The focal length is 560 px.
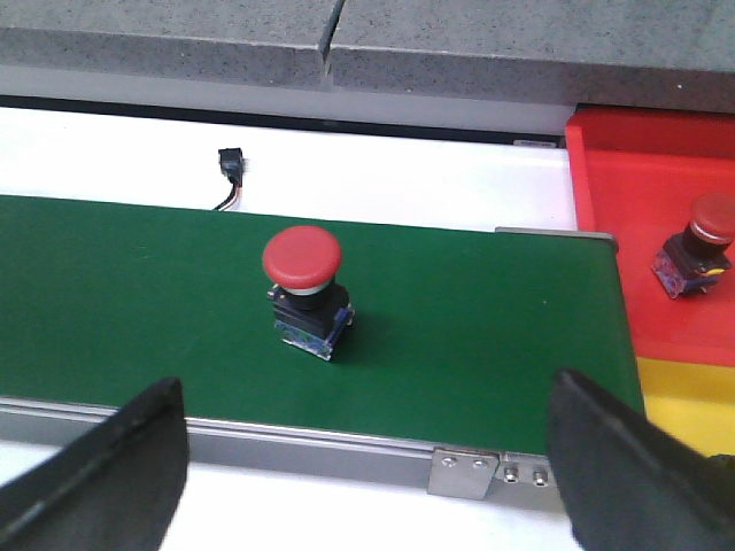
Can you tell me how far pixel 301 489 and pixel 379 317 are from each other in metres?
0.11

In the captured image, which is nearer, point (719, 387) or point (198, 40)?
point (719, 387)

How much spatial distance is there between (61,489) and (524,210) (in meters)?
0.45

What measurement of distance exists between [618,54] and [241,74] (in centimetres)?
31.5

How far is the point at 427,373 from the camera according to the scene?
1.021 ft

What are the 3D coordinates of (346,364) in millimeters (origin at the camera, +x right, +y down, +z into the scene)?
(-10, 57, 316)

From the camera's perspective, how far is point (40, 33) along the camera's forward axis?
0.50 metres

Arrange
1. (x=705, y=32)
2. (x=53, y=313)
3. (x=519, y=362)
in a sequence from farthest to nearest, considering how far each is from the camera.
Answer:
(x=705, y=32), (x=53, y=313), (x=519, y=362)

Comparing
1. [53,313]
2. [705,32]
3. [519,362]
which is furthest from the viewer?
[705,32]

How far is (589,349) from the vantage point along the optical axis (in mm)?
318

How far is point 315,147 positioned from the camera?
537mm

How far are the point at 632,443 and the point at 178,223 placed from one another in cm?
34.7

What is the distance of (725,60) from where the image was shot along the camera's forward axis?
1.467ft

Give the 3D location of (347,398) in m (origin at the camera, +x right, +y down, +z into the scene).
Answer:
(-0.009, 0.073, 0.303)

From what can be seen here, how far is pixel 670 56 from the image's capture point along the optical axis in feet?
1.48

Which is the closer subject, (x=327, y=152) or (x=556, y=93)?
(x=556, y=93)

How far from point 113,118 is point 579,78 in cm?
43.9

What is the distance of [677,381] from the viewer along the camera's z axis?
36.3 centimetres

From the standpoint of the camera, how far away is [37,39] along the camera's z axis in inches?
20.02

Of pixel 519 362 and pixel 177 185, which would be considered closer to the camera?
pixel 519 362

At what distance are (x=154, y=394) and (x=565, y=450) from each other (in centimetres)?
7.5

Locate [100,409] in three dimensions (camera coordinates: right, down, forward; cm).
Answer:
(-14.1, 7.8, 30.5)

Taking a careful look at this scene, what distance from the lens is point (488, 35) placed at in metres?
0.48
